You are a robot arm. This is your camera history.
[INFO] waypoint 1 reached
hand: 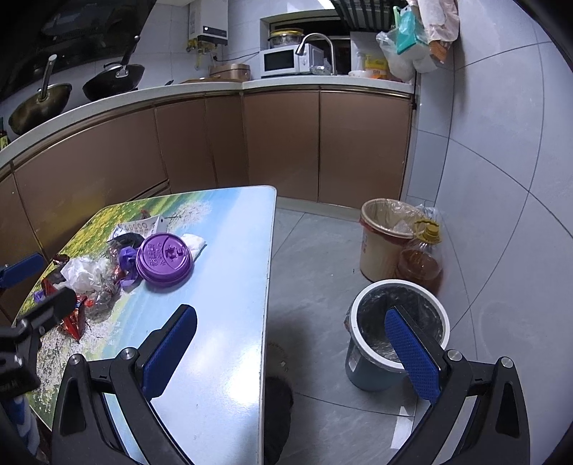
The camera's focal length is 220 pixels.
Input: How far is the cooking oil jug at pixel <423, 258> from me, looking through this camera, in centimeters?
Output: 62.7 centimetres
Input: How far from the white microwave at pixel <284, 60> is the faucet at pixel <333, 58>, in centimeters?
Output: 41.9 centimetres
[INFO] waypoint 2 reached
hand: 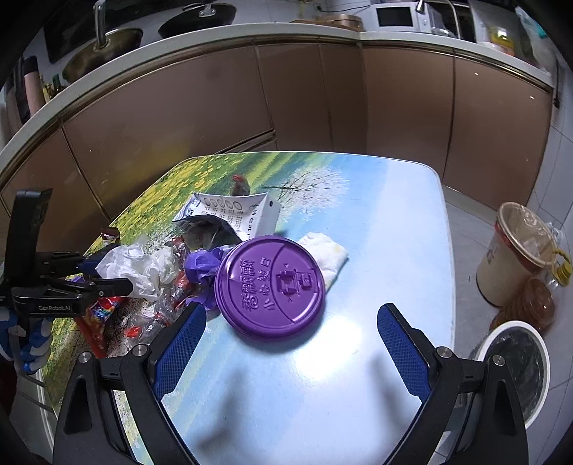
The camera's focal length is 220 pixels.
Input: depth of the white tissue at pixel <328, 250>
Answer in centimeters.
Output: 19.3 centimetres
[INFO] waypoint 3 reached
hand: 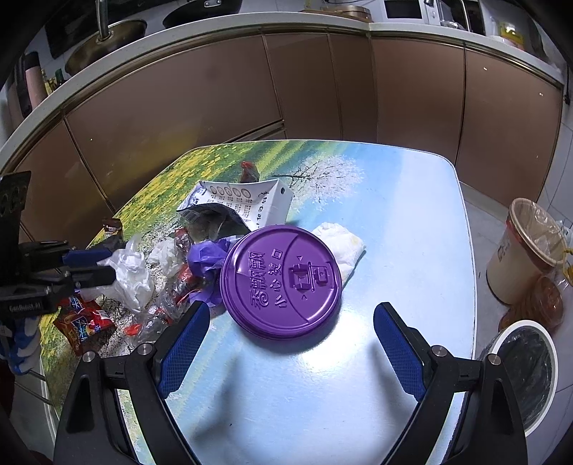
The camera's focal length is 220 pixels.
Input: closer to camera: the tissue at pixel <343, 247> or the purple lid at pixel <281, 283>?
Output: the purple lid
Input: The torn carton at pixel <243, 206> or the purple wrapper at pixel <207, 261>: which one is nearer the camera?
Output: the purple wrapper
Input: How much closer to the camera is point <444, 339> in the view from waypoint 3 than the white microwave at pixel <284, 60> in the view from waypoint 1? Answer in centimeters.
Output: 110.4 centimetres
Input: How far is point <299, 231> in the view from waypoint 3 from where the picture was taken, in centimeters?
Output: 14.9 centimetres
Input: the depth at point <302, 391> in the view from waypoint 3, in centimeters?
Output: 11.7 centimetres
